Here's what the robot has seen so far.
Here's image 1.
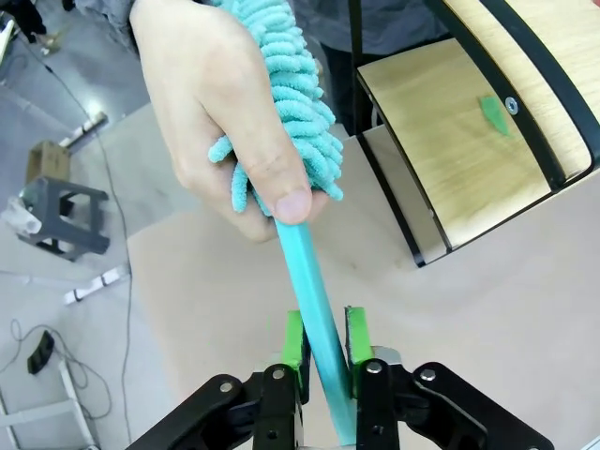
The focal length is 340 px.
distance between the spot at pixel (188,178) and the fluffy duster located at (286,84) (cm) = 5.8
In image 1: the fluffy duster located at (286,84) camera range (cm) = 13.8
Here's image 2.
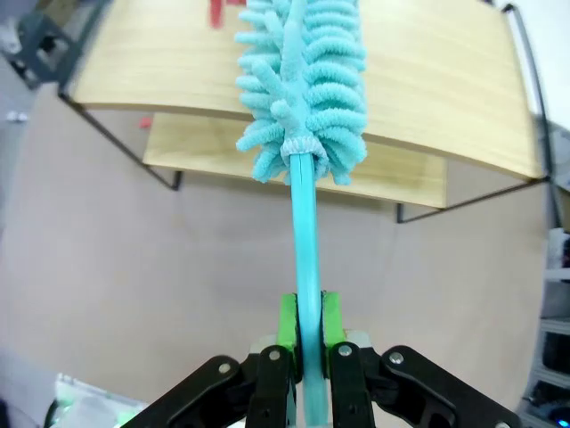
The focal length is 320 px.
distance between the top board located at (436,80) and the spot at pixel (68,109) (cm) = 66.7
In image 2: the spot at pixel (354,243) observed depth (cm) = 54.9
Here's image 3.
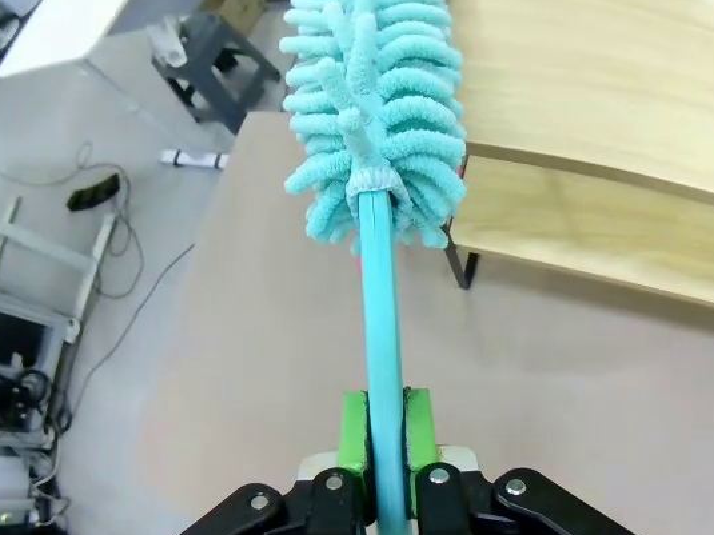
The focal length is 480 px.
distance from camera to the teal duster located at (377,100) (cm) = 13.8
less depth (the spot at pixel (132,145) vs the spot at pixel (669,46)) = spot at pixel (669,46)
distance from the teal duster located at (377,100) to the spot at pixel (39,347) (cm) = 213.7
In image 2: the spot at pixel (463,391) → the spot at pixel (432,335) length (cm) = 53.8
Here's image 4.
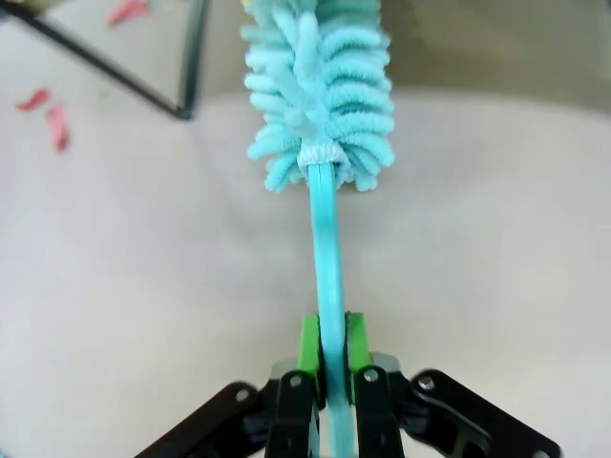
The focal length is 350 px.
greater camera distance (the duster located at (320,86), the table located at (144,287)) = table
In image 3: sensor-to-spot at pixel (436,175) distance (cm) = 14.1
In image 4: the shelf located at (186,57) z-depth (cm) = 22.5
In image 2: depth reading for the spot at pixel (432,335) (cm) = 53.9
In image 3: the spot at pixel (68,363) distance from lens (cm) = 181.8
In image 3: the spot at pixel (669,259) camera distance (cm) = 34.8
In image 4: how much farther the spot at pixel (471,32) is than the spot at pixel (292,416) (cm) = 11.9
